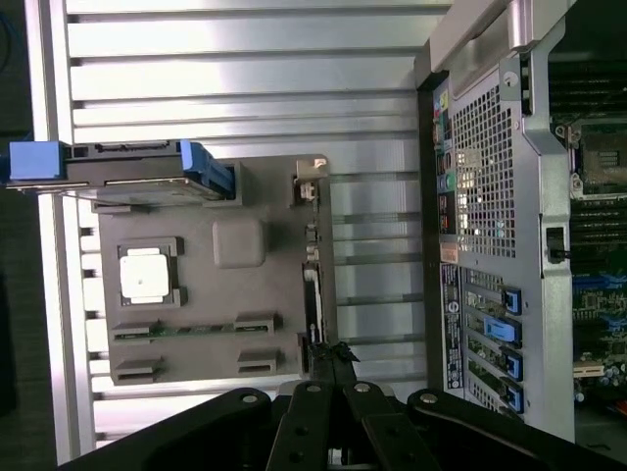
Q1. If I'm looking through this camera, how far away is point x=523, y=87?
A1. Maybe 22.3 cm.

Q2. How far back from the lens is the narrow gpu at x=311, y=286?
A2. Its depth is about 29.3 cm.

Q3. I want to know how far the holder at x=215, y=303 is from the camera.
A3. The depth is 36.6 cm.

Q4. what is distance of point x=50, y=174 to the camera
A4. Looks like 20.6 cm.

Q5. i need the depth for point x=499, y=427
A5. 8.9 cm from the camera.

